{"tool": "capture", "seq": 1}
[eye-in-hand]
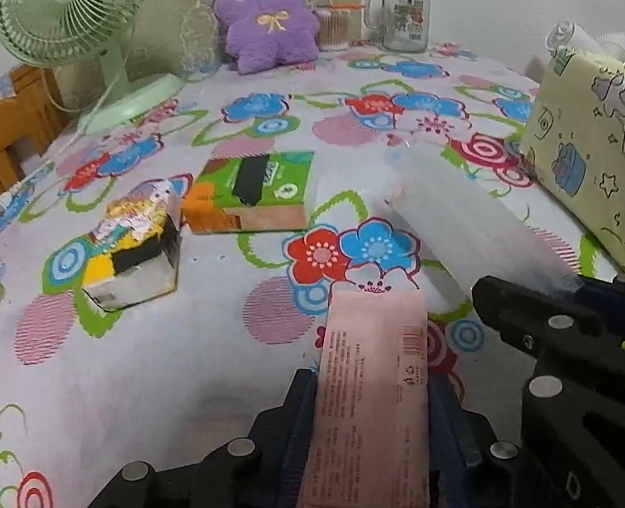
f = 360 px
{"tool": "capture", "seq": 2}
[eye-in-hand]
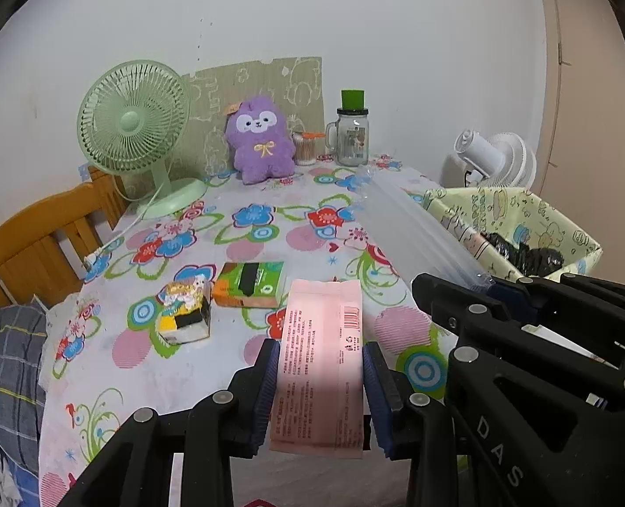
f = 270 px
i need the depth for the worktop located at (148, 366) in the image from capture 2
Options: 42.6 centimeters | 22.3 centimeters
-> 22.3 centimeters
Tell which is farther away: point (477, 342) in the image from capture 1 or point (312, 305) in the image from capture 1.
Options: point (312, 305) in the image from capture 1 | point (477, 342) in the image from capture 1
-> point (312, 305) in the image from capture 1
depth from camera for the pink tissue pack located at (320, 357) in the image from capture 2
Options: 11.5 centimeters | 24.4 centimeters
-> 11.5 centimeters
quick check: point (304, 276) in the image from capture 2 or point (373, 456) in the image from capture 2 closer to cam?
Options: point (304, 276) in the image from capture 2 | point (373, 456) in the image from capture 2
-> point (373, 456) in the image from capture 2
